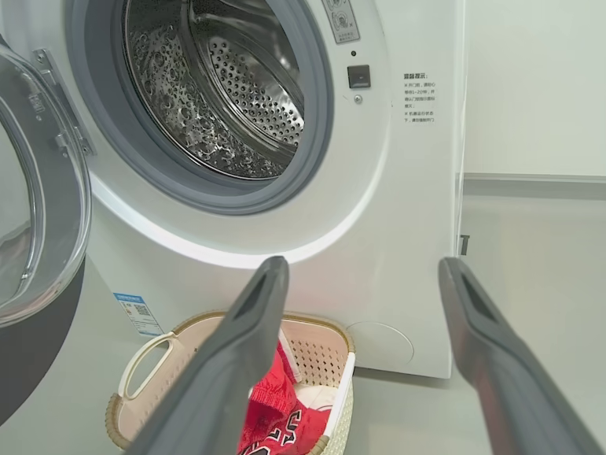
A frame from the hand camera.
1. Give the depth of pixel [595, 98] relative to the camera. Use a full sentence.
The distance between the camera and pixel [595, 98] comes out to 781mm.
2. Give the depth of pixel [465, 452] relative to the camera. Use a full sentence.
The distance between the camera and pixel [465, 452] comes out to 461mm.
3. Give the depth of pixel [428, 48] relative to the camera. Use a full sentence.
The distance between the camera and pixel [428, 48] comes out to 334mm.
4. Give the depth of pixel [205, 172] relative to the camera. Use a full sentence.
The distance between the camera and pixel [205, 172] comes out to 538mm.
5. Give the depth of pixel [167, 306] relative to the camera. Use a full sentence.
The distance between the camera and pixel [167, 306] comes out to 652mm.
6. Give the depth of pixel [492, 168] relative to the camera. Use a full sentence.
The distance between the camera and pixel [492, 168] comes out to 931mm.
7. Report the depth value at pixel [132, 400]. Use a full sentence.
The distance between the camera and pixel [132, 400] comes out to 486mm.
